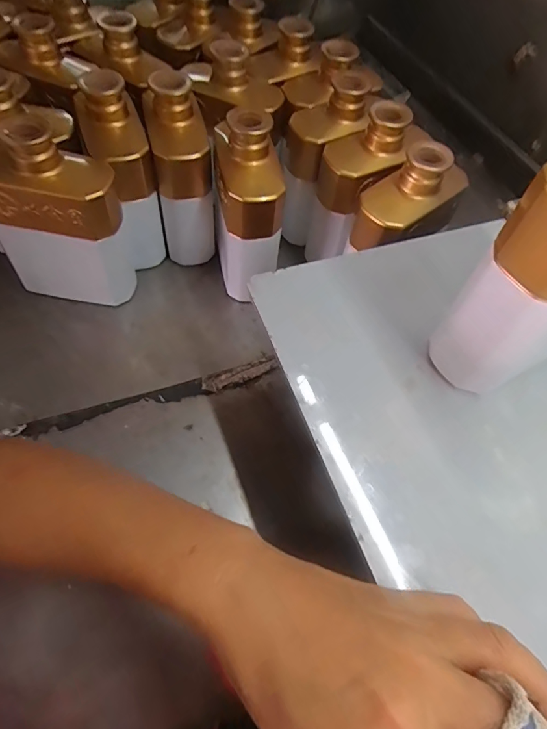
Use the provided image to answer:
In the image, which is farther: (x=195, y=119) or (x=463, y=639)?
(x=195, y=119)

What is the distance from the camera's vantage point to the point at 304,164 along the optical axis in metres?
0.42

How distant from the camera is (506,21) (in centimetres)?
55.3

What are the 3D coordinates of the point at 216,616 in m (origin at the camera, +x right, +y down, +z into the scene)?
(-0.023, 0.103, 0.174)

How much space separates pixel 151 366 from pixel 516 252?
13.04 inches

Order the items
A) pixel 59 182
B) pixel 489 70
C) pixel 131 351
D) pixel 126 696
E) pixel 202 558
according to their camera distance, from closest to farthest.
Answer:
1. pixel 202 558
2. pixel 126 696
3. pixel 59 182
4. pixel 131 351
5. pixel 489 70

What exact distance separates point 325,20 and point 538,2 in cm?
25.9

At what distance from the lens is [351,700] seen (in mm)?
147

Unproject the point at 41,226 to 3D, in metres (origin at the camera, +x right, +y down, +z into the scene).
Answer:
(-0.202, -0.120, 0.371)

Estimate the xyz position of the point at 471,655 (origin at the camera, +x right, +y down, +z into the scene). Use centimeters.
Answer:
(7.7, 11.4, 16.7)

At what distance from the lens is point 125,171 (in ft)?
1.19

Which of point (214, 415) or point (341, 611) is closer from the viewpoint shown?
point (341, 611)

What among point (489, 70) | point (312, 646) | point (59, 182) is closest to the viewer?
point (312, 646)

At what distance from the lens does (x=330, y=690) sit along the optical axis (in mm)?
151

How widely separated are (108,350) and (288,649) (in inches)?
13.13

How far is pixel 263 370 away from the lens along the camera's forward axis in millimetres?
423

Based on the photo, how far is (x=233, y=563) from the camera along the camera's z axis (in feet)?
0.61

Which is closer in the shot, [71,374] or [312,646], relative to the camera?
[312,646]

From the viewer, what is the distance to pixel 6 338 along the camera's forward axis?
0.42m

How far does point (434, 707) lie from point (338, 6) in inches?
27.28

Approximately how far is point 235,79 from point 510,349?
363 millimetres

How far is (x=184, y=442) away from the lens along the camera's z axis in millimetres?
380
